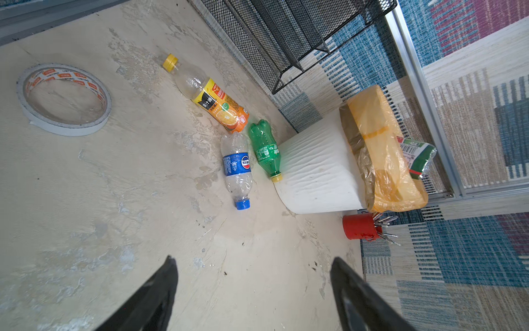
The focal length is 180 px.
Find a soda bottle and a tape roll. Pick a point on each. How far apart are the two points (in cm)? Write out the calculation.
Soda bottle: at (263, 141), depth ≈ 48.9 cm
Tape roll: at (48, 71), depth ≈ 24.5 cm
Difference across the image ≈ 30.5 cm
Depth difference = 48.9 - 24.5 = 24.4 cm
Total distance = sqrt(difference across the image^2 + depth difference^2) = sqrt(30.5^2 + 24.4^2) = 39.1 cm
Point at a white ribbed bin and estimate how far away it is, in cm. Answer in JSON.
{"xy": [320, 185], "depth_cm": 43.7}
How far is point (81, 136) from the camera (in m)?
0.263
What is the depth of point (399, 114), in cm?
61.0
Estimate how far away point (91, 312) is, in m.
0.221
